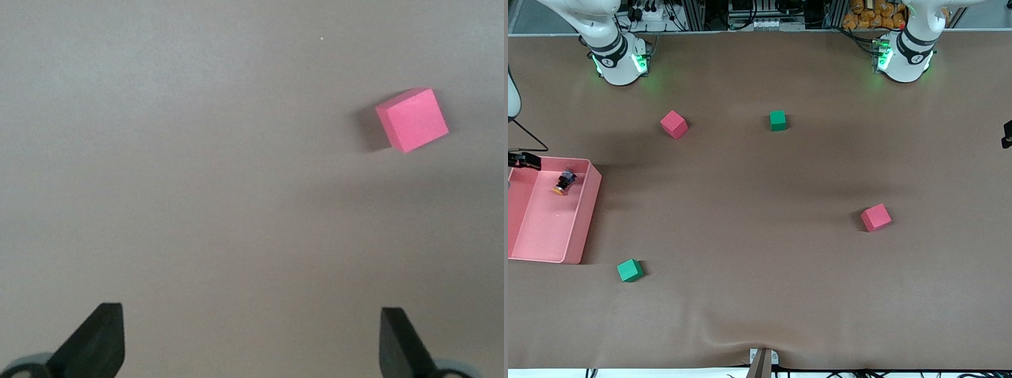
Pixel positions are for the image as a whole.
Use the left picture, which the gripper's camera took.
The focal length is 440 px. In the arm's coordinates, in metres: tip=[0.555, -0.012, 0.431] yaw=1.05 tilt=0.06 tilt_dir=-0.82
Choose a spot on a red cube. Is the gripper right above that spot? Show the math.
Red cube: pixel (413, 119)
Going straight down, the gripper lands at: (277, 166)
Offset right in the image ~ 0.165 m
Offset up in the image ~ 0.064 m
Image right, in the arm's axes = (cos(yaw), sin(yaw)) = (cos(1.05), sin(1.05)) = (0.498, 0.867)
Image up, in the arm's axes = (-sin(yaw), cos(yaw)) = (-0.867, 0.498)
Move = offset right * image right + offset up * image up = 0.165 * (0.498, 0.867) + 0.064 * (-0.867, 0.498) = (0.027, 0.175) m
Goal = tip + move = (0.555, -0.012) + (0.027, 0.175) = (0.582, 0.163) m
Distance to move = sqrt(0.027**2 + 0.175**2) = 0.177 m
Lined up (within 0.02 m)? 0.177 >= 0.02, so no
